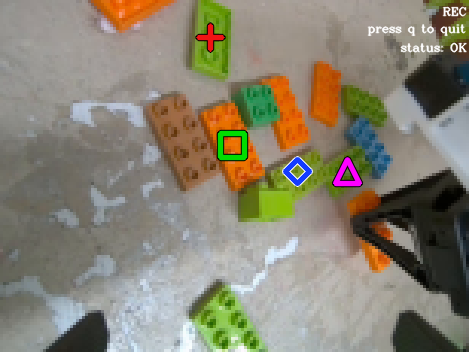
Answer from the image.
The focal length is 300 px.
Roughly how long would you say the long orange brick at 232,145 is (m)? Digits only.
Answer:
0.063
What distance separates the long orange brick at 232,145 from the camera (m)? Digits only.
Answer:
0.240
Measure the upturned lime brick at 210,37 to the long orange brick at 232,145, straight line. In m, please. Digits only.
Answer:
0.092
